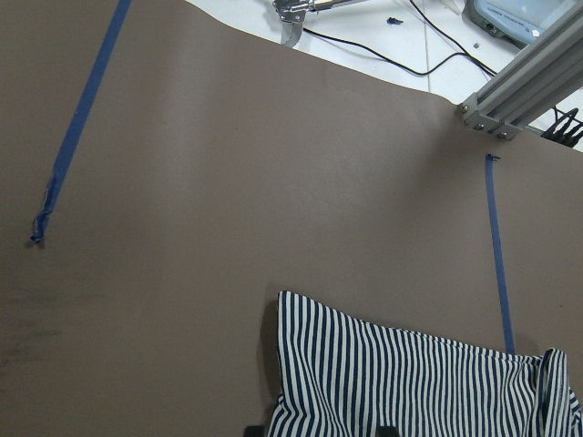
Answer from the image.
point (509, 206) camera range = 0.458 m
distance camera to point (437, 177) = 0.438 m
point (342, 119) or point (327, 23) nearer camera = Point (342, 119)
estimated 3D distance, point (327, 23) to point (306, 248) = 0.427 m
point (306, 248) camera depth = 0.356 m
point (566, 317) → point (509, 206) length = 0.125 m
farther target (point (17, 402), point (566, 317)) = Point (566, 317)
